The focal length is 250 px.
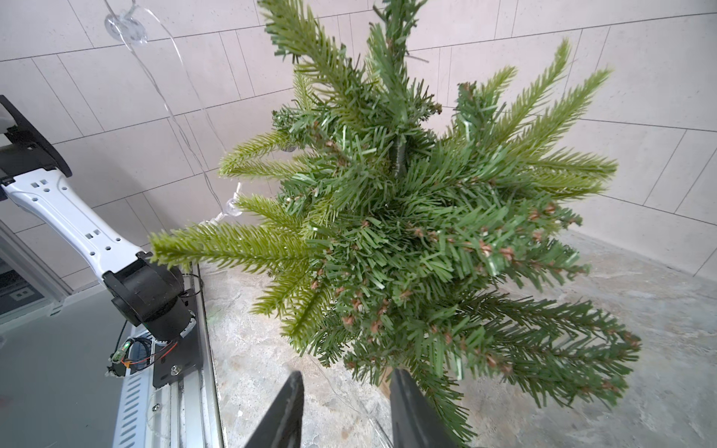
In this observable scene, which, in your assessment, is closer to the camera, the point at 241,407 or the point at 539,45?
the point at 241,407

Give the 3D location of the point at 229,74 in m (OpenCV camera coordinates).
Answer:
(-0.292, -0.374, 0.618)

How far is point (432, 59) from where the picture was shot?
67.8 cm

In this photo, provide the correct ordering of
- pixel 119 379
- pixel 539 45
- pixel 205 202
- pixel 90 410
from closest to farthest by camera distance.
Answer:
pixel 90 410, pixel 119 379, pixel 539 45, pixel 205 202

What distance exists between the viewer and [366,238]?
138 millimetres

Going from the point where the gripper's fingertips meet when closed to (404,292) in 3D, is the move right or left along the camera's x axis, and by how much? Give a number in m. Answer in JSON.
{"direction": "right", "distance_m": 0.026}

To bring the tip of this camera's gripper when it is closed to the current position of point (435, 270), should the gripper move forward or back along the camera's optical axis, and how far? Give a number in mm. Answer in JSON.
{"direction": "forward", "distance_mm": 34}

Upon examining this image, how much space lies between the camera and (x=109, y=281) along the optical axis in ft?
1.187

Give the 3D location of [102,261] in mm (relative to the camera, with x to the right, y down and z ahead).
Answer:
(-352, 32, 359)

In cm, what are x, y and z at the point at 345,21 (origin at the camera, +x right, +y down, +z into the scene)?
(-0.6, -55.1, 68.5)

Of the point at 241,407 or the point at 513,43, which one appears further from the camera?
the point at 513,43

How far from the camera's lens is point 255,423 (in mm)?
333

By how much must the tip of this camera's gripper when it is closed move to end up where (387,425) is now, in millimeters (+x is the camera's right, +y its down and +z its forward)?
(48, 165, 213)

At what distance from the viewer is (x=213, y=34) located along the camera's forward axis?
570 mm

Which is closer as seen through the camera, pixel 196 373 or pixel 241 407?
pixel 241 407

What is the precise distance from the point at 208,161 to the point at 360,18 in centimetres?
56.0

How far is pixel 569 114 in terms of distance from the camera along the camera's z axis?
0.180m

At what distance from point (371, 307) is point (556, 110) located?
19.5 cm

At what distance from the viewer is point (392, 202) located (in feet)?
0.521

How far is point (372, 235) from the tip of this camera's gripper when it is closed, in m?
0.070

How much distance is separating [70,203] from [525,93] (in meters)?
0.551

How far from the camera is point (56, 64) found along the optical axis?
47.8cm

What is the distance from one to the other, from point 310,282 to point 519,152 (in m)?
0.179

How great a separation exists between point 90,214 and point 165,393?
0.273m

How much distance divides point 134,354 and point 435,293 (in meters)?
0.544

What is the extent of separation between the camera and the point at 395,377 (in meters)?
0.088

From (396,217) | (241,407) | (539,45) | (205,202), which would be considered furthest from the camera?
(205,202)
